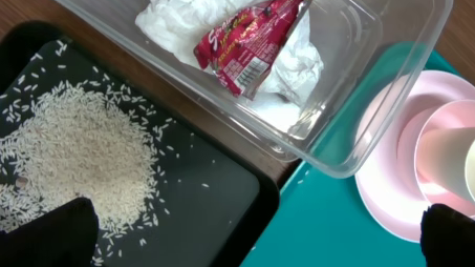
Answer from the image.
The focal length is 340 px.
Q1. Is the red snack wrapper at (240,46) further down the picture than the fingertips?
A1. No.

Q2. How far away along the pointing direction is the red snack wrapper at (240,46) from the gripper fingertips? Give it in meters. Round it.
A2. Looking down the gripper's axis, the fingertips are behind the red snack wrapper at (240,46) by 0.22 meters.

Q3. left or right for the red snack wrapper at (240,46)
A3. For alignment with the red snack wrapper at (240,46), the direction of travel is left.

